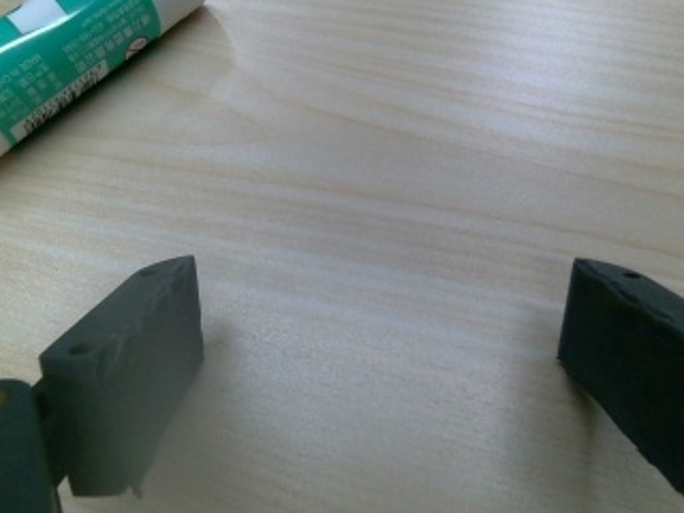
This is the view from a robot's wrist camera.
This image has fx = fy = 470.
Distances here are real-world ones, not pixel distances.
The vector from the point at [140, 159] to the point at [317, 424] has a length of 9 cm.
The camera is separated from the point at [110, 75] by 15 cm.
The point at [304, 402] and the point at [86, 112] differ in depth, and the closer of them is the point at [304, 402].
